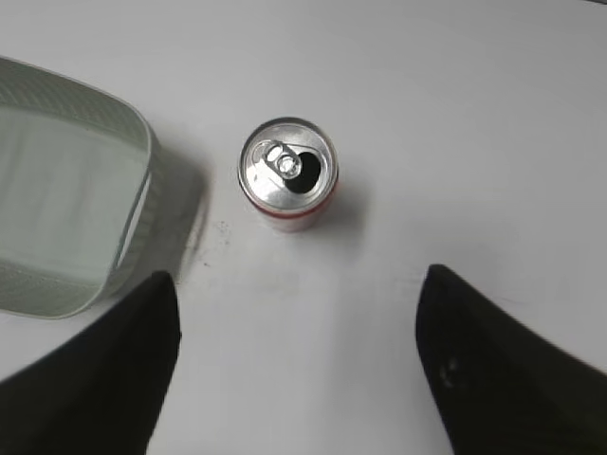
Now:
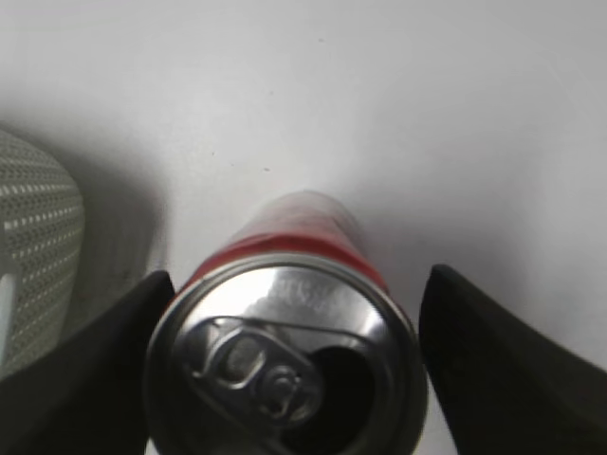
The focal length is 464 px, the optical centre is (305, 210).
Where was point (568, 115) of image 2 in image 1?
[442, 118]
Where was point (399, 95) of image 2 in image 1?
[347, 107]
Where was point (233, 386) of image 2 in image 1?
[269, 160]
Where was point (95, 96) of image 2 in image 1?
[173, 107]
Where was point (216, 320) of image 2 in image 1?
[263, 140]
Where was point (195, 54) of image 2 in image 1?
[232, 84]
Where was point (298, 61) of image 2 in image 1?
[289, 88]
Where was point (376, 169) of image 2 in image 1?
[334, 148]
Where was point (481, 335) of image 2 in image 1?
on the gripper
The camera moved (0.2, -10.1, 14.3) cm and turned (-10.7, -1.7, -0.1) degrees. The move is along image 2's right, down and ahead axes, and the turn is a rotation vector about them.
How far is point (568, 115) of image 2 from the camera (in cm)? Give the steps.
In image 1: (442, 118)
Lens distortion: small
With the camera's turn undone = (442, 118) rotated by (10.7, 1.7, 0.1) degrees = (466, 22)
Shift in x = 466 - 568 = -102 px
Pixels from centre = 466 - 305 = 161 px
Depth = (focal length · move right - pixels from centre · move ahead) / shift = (464 · 0.2 - 161 · 14.3) / (-102) = (92.8 - 2302.3) / (-102) = -2209.5 / (-102) = 21.7 cm
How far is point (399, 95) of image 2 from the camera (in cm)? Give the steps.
In image 1: (347, 107)
Lens distortion: small
With the camera's turn undone = (347, 107) rotated by (10.7, 1.7, 0.1) degrees = (364, 11)
Shift in y = 11 - 95 = -84 px
Pixels from centre = 11 - 210 = -199 px
Depth = (focal length · move down - pixels from centre · move ahead) / shift = (464 · (-10.1) - (-199) · 14.3) / (-84) = (-4686.4 - (-2845.7)) / (-84) = -1840.7 / (-84) = 21.9 cm
